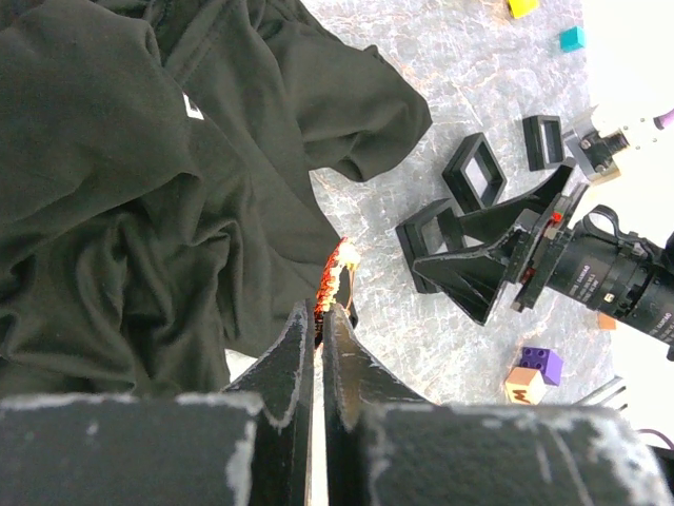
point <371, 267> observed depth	0.39 m
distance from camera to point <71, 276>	0.21 m
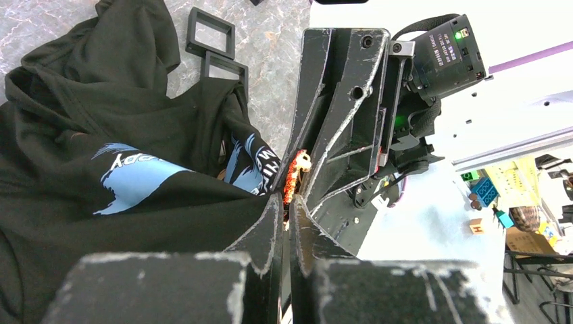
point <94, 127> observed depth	0.28 m
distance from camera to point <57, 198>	0.26 m
